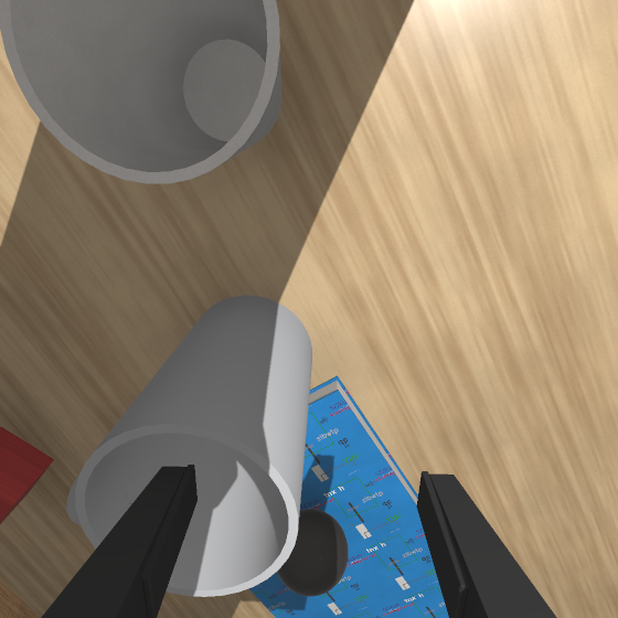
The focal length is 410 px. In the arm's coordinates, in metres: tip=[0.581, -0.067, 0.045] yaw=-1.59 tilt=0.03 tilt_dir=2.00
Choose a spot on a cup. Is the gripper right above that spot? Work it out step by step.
Cup: at (148, 80)
Going straight down, the gripper lands at: (317, 332)
Offset right in the picture ~ -0.067 m
Offset up in the picture ~ 0.117 m
Picture right, in the arm's axes = (cos(yaw), sin(yaw)) = (cos(-1.59), sin(-1.59)) = (-0.019, -1.000)
Picture up, in the arm's axes = (-sin(yaw), cos(yaw)) = (1.000, -0.019)
Move = offset right * picture right + offset up * picture up = -0.067 * (-0.019, -1.000) + 0.117 * (1.000, -0.019) = (0.118, 0.065) m
Goal = tip + move = (0.581, -0.067) + (0.118, 0.065) = (0.699, -0.002) m
Length of the move = sqrt(0.118**2 + 0.065**2) = 0.135 m
Lined up (within 0.02 m)? 0.135 >= 0.02, so no
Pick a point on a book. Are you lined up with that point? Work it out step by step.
Book: at (366, 519)
Going straight down, the gripper lands at: (317, 332)
Offset right in the picture ~ 0.034 m
Offset up in the picture ~ -0.115 m
Picture right, in the arm's axes = (cos(yaw), sin(yaw)) = (cos(-1.59), sin(-1.59)) = (-0.019, -1.000)
Picture up, in the arm's axes = (-sin(yaw), cos(yaw)) = (1.000, -0.019)
Move = offset right * picture right + offset up * picture up = 0.034 * (-0.019, -1.000) + (-0.115) * (1.000, -0.019) = (-0.116, -0.032) m
Goal = tip + move = (0.581, -0.067) + (-0.116, -0.032) = (0.465, -0.099) m
Length of the move = sqrt((-0.116)**2 + (-0.032)**2) = 0.120 m
Lined up (within 0.02 m)? 0.120 >= 0.02, so no
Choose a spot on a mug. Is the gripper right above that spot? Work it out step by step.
Mug: at (236, 406)
Going straight down, the gripper lands at: (317, 332)
Offset right in the picture ~ -0.023 m
Offset up in the picture ~ 0.018 m (measured parallel to the ground, though from here the point appears below the landing spot)
Picture right, in the arm's axes = (cos(yaw), sin(yaw)) = (cos(-1.59), sin(-1.59)) = (-0.019, -1.000)
Picture up, in the arm's axes = (-sin(yaw), cos(yaw)) = (1.000, -0.019)
Move = offset right * picture right + offset up * picture up = -0.023 * (-0.019, -1.000) + 0.018 * (1.000, -0.019) = (0.018, 0.023) m
Goal = tip + move = (0.581, -0.067) + (0.018, 0.023) = (0.599, -0.044) m
Length of the move = sqrt(0.018**2 + 0.023**2) = 0.029 m
Lined up (within 0.02 m)? 0.029 >= 0.02, so no
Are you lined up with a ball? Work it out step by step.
Ball: at (316, 555)
Going straight down, the gripper lands at: (317, 332)
Offset right in the picture ~ 0.004 m
Offset up in the picture ~ -0.103 m
Picture right, in the arm's axes = (cos(yaw), sin(yaw)) = (cos(-1.59), sin(-1.59)) = (-0.019, -1.000)
Picture up, in the arm's axes = (-sin(yaw), cos(yaw)) = (1.000, -0.019)
Move = offset right * picture right + offset up * picture up = 0.004 * (-0.019, -1.000) + (-0.103) * (1.000, -0.019) = (-0.103, -0.002) m
Goal = tip + move = (0.581, -0.067) + (-0.103, -0.002) = (0.478, -0.069) m
Length of the move = sqrt((-0.103)**2 + (-0.002)**2) = 0.103 m
Lined up (within 0.02 m)? 0.103 >= 0.02, so no
